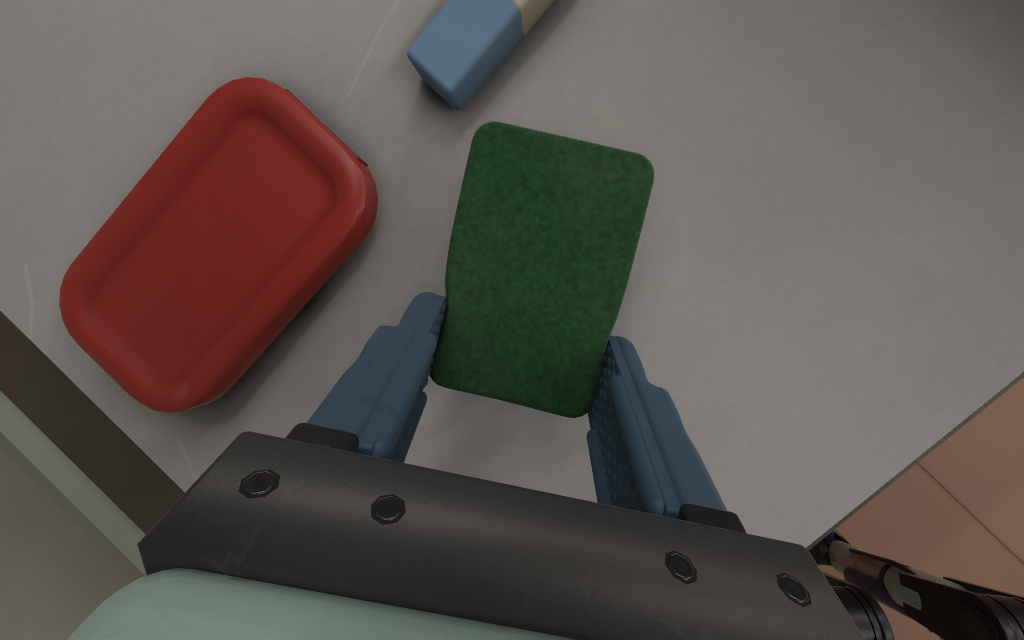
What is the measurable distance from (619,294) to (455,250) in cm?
5.9

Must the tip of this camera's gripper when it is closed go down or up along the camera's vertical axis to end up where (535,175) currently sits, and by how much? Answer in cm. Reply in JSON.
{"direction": "up", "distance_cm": 6.0}

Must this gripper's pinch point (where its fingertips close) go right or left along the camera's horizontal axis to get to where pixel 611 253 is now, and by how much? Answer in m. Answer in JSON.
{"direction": "right", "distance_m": 0.032}

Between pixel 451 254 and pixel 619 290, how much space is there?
6.0cm

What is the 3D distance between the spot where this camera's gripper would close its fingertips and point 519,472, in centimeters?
9.4

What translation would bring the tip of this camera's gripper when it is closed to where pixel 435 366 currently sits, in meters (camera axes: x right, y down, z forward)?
(-0.029, 0.006, -0.010)

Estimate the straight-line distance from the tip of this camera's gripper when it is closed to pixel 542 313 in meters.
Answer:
0.019

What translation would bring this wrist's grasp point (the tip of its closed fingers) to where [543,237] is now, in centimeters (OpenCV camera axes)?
(0.8, -3.9, -1.3)

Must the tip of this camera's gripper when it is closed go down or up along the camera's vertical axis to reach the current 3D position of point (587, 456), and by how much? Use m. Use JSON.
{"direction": "down", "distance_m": 0.061}

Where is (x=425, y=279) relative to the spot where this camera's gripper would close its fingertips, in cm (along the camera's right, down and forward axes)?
(-4.8, -3.1, 5.8)

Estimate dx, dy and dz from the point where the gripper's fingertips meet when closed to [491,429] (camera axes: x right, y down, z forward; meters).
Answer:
(-0.013, 0.048, 0.061)

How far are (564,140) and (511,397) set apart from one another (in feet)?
0.298

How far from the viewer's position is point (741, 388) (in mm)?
199

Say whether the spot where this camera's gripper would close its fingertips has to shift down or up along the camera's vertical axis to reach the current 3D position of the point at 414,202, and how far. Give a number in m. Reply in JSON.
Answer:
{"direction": "up", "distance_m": 0.071}

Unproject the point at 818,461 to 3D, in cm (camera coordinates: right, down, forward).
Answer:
(15.0, 6.9, 19.8)

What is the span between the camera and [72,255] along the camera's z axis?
0.762 feet

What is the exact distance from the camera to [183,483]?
0.782 ft

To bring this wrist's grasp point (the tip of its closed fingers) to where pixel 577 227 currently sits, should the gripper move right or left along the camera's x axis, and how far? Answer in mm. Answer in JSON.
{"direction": "right", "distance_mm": 20}

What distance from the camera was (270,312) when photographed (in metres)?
0.199

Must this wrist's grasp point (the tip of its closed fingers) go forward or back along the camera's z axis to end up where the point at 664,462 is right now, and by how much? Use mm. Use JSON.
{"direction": "back", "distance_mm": 59}
